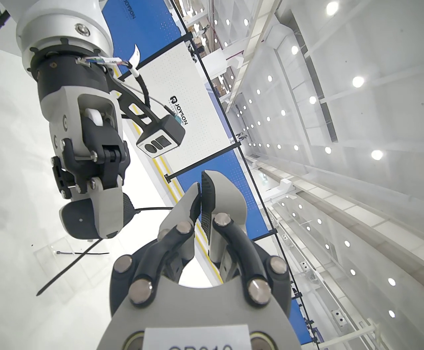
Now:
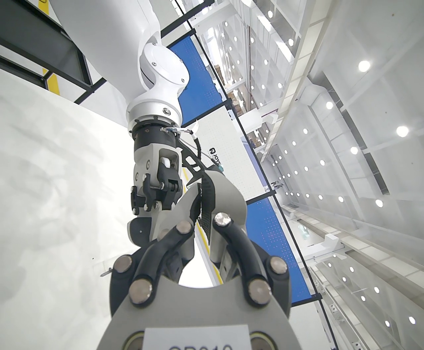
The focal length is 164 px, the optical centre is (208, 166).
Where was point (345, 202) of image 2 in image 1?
[300, 150]
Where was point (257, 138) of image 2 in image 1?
[221, 85]
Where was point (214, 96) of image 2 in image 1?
[171, 31]
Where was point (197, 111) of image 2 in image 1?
[152, 49]
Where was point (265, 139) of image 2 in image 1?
[230, 87]
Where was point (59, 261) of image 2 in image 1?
out of view
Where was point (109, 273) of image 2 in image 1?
[58, 254]
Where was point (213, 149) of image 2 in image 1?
[174, 97]
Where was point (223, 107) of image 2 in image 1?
[183, 45]
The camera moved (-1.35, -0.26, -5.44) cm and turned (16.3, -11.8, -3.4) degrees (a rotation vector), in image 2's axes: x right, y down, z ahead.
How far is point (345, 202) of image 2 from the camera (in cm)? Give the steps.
In image 1: (300, 150)
Lens distortion: too large to triangulate
Estimated depth ≈ 341.1 cm
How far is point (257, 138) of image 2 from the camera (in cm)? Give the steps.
In image 1: (221, 85)
Lens distortion: small
Corrected for the turn = (221, 85) rotated by (-16.3, 11.8, 3.4) degrees = (257, 137)
Parallax in y = 137 - 138 = -1 px, too small to triangulate
Estimated depth ≈ 461.0 cm
